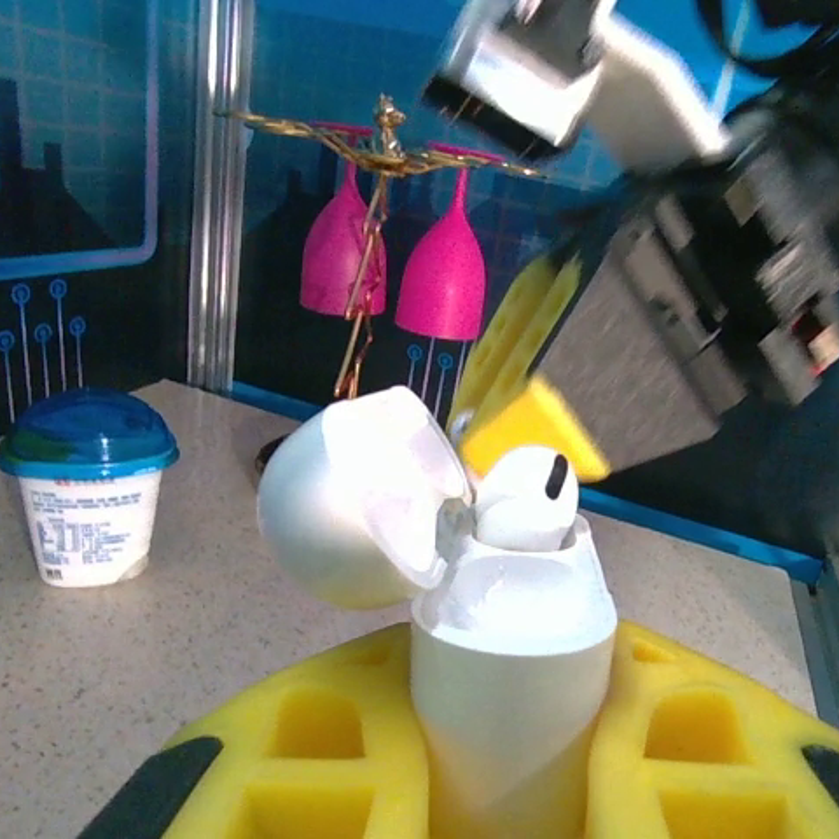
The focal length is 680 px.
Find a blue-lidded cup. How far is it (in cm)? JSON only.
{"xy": [88, 453], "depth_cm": 40.9}
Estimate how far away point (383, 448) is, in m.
0.091
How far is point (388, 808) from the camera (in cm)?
6.1
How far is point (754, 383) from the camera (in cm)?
18.8
